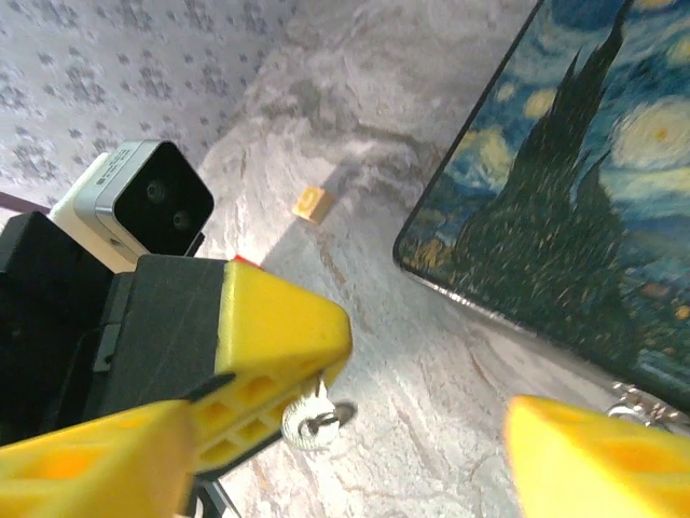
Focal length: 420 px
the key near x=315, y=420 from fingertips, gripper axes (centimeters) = left by 1.0, down by 1.8, forward by 1.7
